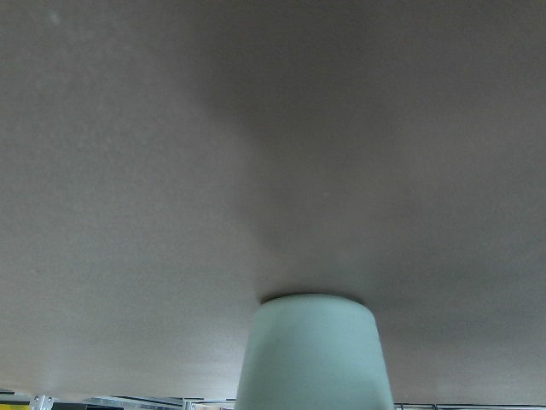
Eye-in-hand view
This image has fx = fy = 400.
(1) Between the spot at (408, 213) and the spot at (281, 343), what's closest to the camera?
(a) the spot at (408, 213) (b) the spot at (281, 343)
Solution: (a)
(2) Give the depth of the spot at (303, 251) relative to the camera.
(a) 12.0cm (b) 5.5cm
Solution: (a)
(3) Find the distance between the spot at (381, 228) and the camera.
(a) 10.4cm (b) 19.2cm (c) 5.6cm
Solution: (a)
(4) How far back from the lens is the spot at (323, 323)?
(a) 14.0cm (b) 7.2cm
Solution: (a)
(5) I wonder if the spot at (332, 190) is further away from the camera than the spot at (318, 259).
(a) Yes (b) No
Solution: (b)
